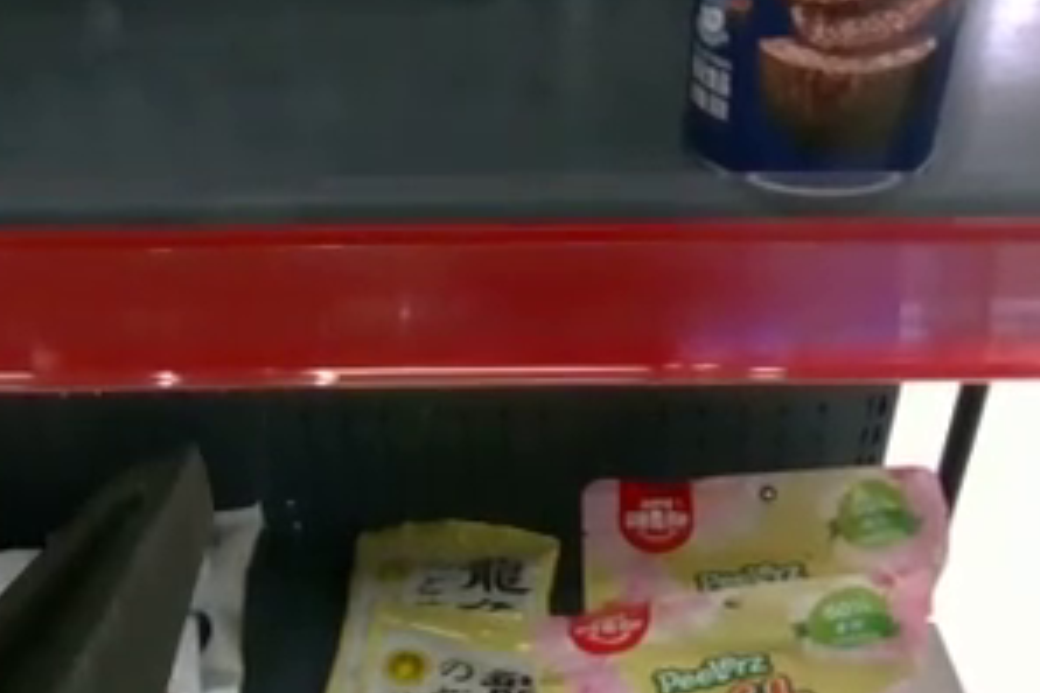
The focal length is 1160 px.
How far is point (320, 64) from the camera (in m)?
0.347
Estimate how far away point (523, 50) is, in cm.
34.8
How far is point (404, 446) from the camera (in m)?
0.763
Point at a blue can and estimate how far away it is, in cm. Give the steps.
Position in the image: (849, 36)
Edges: (695, 22), (953, 45)
Apparent span = sqrt((953 - 695)^2 + (45 - 22)^2) = 259 px
Real span ≈ 5.9 cm
Distance = focal length * real span / apparent span = 1160 * 5.9 / 259 = 26.4 cm
